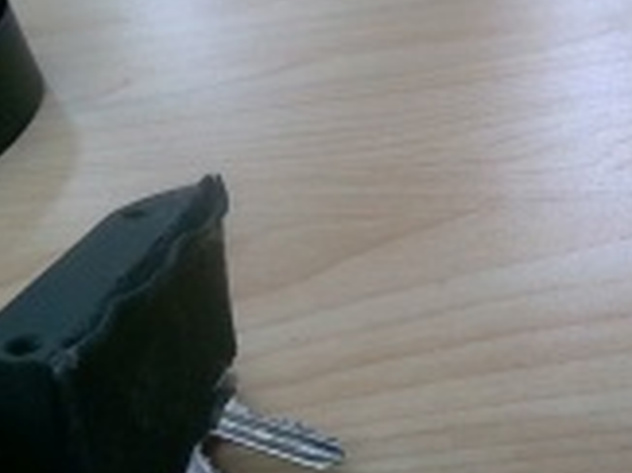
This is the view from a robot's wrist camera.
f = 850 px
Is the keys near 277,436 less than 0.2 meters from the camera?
Yes.
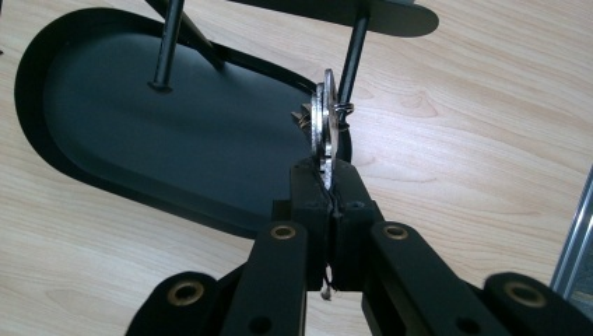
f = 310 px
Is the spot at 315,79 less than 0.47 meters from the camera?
Yes.
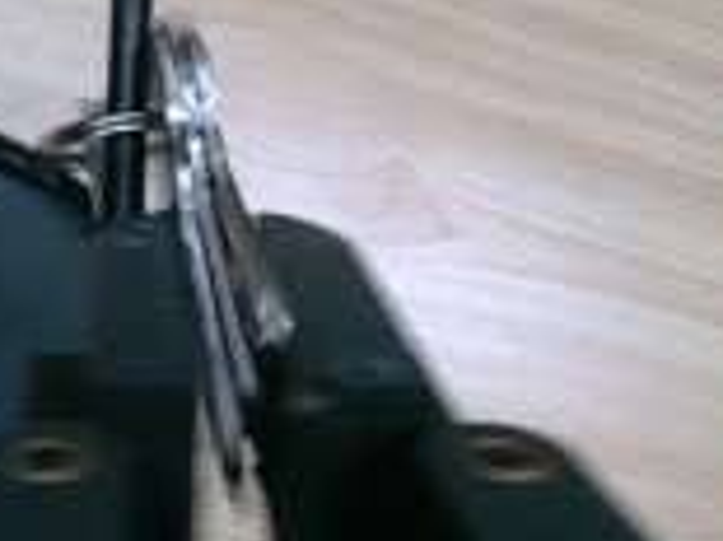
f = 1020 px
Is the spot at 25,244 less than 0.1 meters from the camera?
No.
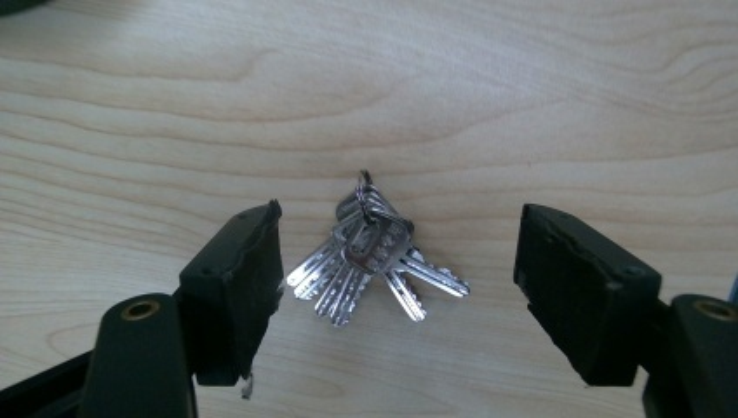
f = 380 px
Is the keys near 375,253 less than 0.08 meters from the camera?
No.
